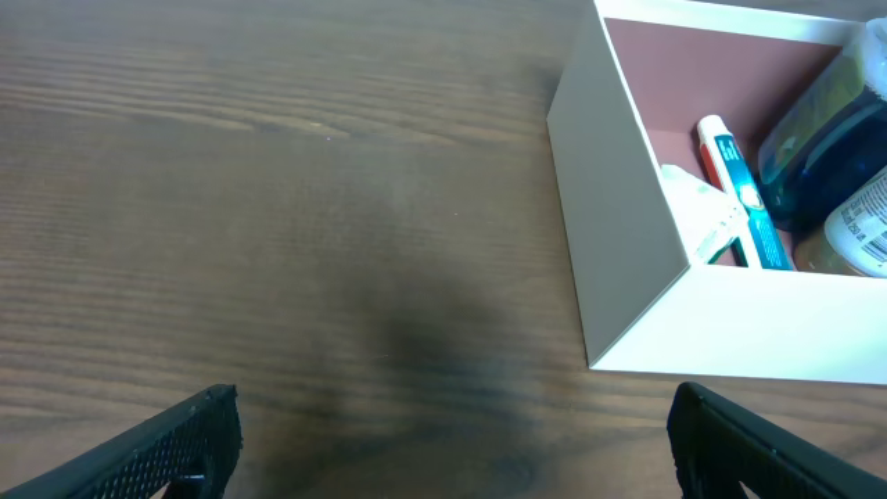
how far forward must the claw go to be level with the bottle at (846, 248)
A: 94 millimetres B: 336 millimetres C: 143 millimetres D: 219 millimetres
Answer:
C
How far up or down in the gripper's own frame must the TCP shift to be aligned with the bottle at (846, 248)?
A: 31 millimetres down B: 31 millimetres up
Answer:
A
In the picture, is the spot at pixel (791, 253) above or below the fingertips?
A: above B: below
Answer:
A
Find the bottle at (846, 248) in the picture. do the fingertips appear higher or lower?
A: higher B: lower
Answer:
B
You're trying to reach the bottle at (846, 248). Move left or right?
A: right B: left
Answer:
A
